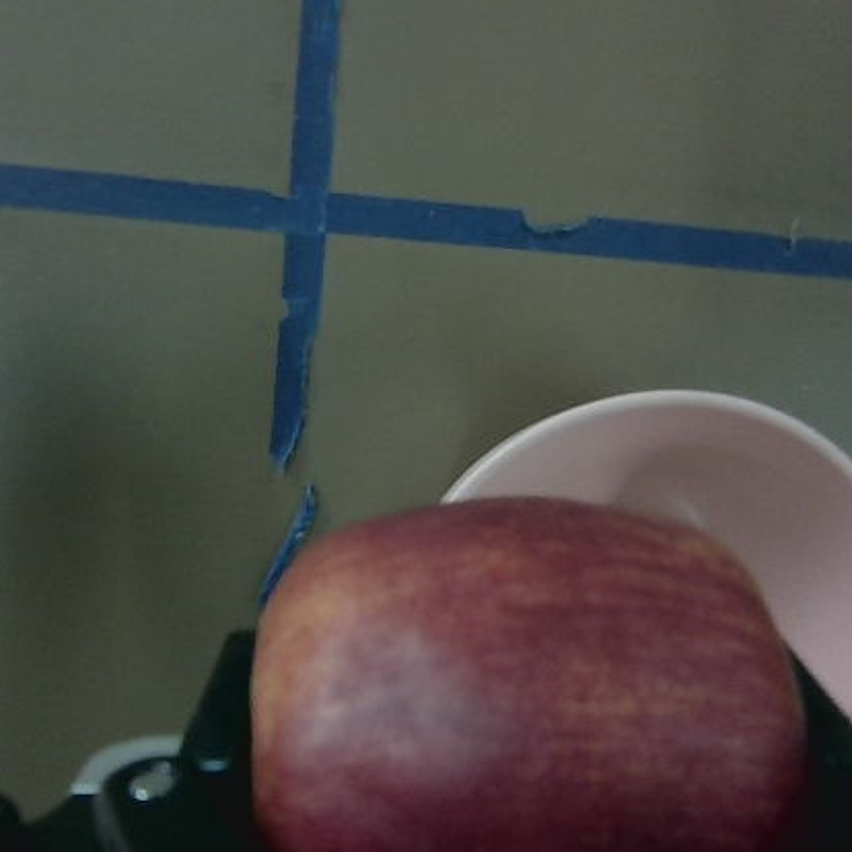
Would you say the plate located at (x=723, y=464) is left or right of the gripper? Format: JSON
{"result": "right"}

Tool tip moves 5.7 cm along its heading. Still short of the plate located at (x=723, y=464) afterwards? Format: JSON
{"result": true}

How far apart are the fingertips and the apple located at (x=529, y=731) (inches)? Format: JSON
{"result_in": 1.8}

